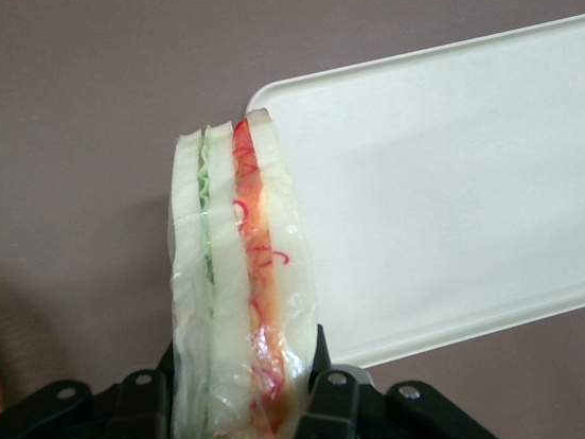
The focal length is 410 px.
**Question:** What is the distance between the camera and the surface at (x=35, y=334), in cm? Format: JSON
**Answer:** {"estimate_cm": 35.3}

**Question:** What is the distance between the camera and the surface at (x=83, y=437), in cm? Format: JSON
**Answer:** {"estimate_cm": 10.2}

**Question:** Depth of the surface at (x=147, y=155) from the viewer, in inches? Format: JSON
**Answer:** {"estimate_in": 13.8}

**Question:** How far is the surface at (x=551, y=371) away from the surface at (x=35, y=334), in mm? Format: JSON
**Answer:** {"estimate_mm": 484}

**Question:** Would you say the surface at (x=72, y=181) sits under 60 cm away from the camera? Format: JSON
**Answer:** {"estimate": true}

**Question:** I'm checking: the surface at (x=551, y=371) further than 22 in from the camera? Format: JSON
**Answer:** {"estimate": false}

